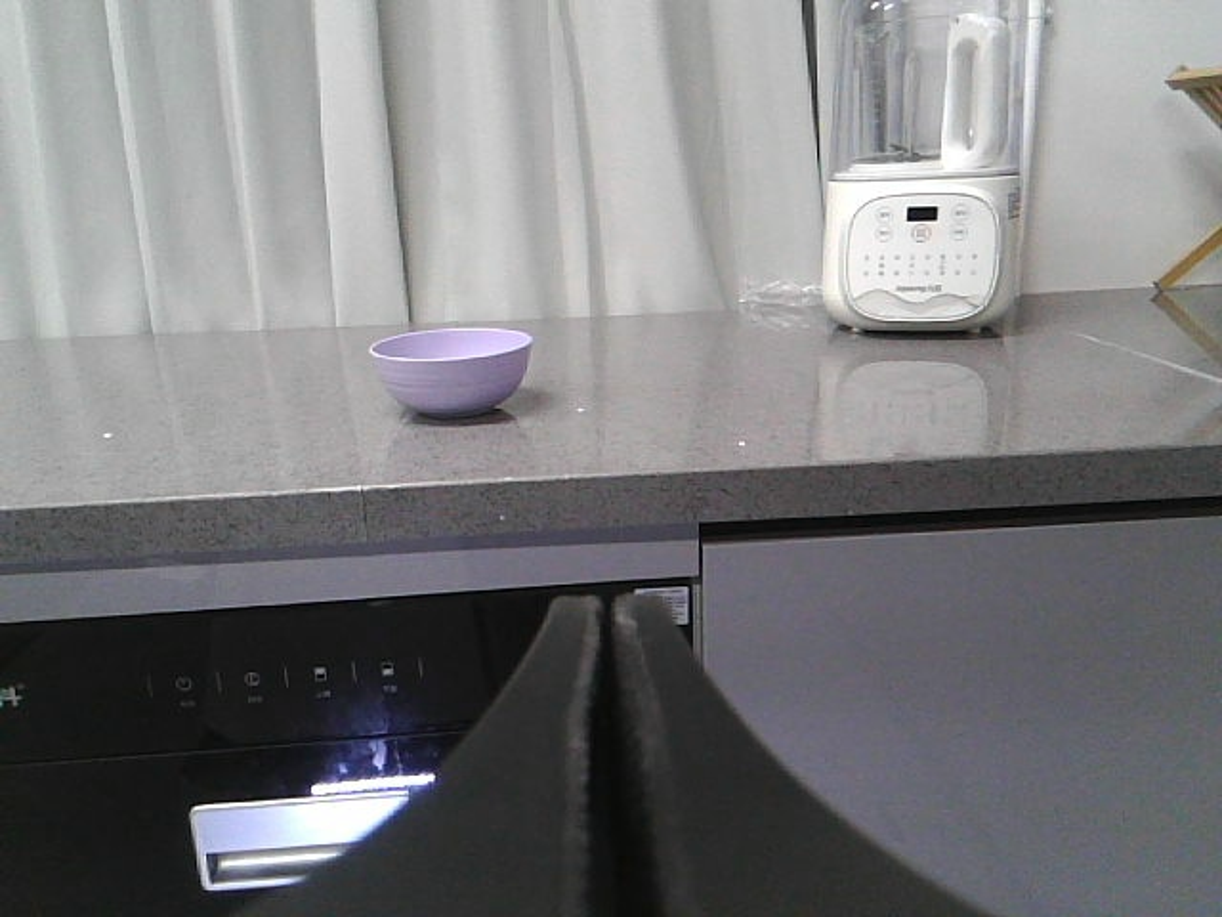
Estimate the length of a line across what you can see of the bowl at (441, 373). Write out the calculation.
Physical size ≈ 11.6 cm
Endpoints: (379, 373), (526, 373)
Apparent size = 526 − 379 = 147 px
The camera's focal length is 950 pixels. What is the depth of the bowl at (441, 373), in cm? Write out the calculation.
Depth = focal length × physical size / apparent size = 950 × 11.6 / 147 = 75.0 cm
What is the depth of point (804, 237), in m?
1.236
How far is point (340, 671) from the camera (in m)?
0.676
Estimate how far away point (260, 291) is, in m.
1.204
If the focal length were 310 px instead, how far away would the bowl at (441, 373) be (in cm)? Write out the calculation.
Depth = focal length × physical size / apparent size = 310 × 11.6 / 147 = 24.5 cm
